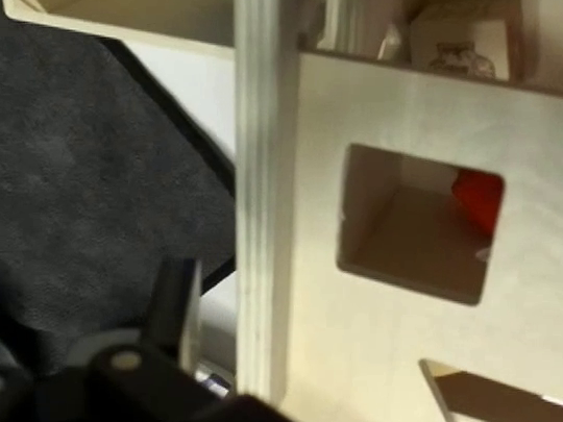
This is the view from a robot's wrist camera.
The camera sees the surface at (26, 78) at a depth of 371 millimeters.
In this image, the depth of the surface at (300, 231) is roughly 182 millimeters.
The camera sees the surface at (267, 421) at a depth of 94 millimeters.
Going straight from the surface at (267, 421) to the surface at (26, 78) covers 317 millimeters.
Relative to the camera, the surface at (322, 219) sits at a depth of 179 millimeters.
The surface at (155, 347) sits 124 millimeters from the camera.
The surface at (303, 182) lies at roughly 175 millimeters from the camera.
